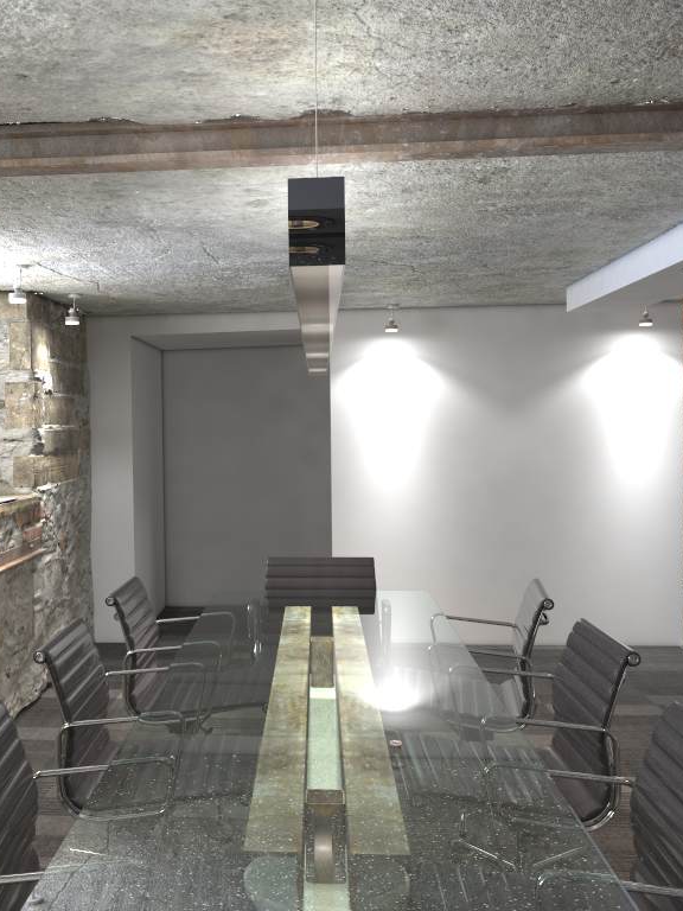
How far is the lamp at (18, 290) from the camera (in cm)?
469.3
